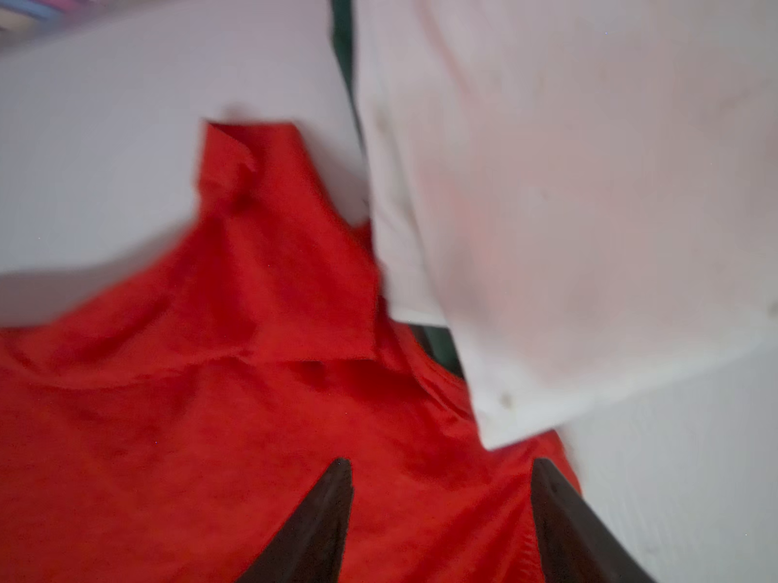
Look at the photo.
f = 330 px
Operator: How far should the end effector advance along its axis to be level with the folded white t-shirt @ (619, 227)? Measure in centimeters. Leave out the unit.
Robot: 7.8
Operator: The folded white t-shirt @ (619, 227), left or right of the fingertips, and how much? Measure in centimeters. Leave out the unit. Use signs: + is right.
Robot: 8.2
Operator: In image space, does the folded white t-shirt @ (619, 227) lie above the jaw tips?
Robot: yes
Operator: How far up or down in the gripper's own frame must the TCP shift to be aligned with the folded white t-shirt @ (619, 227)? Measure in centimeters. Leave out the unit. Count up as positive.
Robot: 4.6
